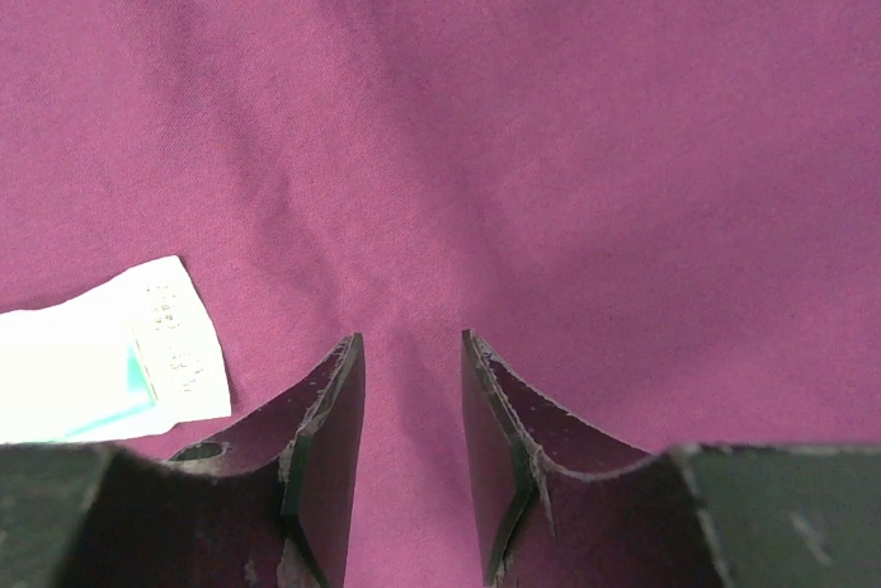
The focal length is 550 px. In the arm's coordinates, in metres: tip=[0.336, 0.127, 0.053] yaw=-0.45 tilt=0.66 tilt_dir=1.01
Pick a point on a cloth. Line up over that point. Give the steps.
Cloth: pixel (620, 172)
Going straight down, the gripper lands at: (403, 304)
Error right in the image ≈ 0.074 m
Error up in the image ≈ 0.046 m
Image right, in the arm's axes = (cos(yaw), sin(yaw)) = (cos(-0.45), sin(-0.45)) = (0.900, -0.435)
Image up, in the arm's axes = (-sin(yaw), cos(yaw)) = (0.435, 0.900)
Move = error right × image right + error up × image up = 0.074 × (0.900, -0.435) + 0.046 × (0.435, 0.900) = (0.087, 0.009) m
Target = tip + move = (0.336, 0.127) + (0.087, 0.009) = (0.423, 0.136) m
Length of the move = √(0.087² + 0.009²) = 0.087 m
Lined up before moving (within 0.02 m)? 0.087 ≥ 0.02, so no
